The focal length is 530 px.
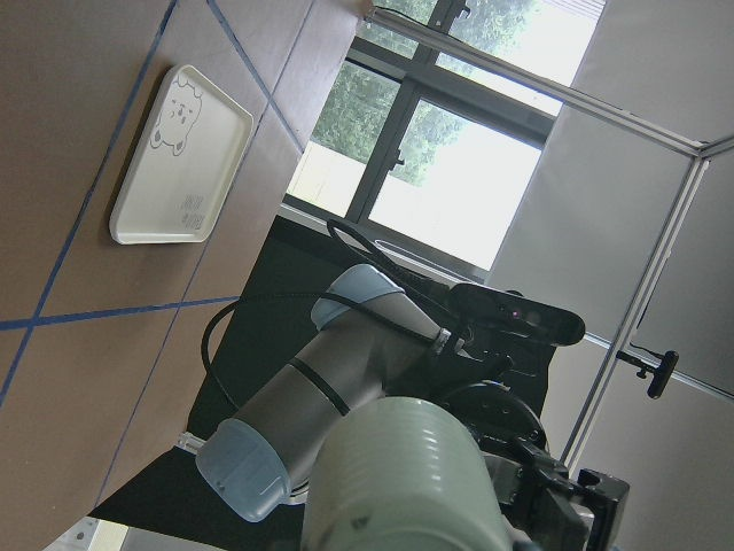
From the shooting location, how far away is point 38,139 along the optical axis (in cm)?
44.2

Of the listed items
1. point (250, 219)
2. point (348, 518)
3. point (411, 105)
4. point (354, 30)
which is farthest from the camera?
point (411, 105)

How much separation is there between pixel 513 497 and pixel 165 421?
1.018 metres

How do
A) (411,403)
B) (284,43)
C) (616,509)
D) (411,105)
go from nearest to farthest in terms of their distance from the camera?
(411,403)
(616,509)
(284,43)
(411,105)

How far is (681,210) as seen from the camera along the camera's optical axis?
1.249m

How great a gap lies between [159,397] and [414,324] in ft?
2.365

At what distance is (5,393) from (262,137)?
1.989 ft

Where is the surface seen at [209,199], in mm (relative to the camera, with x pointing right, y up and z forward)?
(-254, 128, 857)

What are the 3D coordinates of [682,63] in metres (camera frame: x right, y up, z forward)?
(1.435, 0.978, 2.416)

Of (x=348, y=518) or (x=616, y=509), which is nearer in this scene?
(x=348, y=518)

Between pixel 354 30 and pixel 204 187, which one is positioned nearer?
pixel 204 187

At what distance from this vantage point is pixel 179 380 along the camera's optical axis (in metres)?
1.132

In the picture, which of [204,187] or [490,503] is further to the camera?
[204,187]

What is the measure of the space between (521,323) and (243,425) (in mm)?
254

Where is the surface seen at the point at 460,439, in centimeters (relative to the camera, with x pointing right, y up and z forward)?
(3.1, -5.4, 18.0)

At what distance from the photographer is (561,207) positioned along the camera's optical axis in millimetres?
2436

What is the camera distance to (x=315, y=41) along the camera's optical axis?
1.058m

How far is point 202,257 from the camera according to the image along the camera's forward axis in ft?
3.118

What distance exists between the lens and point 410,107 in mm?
2688

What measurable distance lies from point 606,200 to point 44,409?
2.361 meters

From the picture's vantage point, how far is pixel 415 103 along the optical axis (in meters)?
2.692

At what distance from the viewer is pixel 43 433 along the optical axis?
655 mm

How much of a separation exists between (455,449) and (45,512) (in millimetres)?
810
